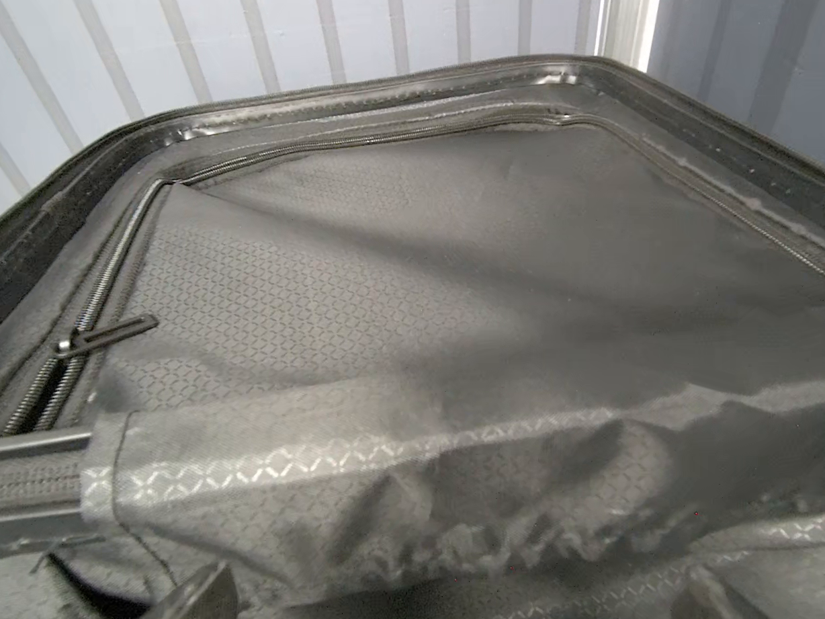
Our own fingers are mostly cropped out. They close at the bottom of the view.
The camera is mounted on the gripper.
Q1. How far forward, along the gripper's axis, is the luggage at <426, 408> from the tips of the jaws? Reply in plain English.
A1. Roughly 3.9 cm ahead of the tips.

Q2. Could you tell me how far to the left or right the luggage at <426, 408> is from the fingers? Reply in plain English.
A2. Best guess: 0.6 cm left.

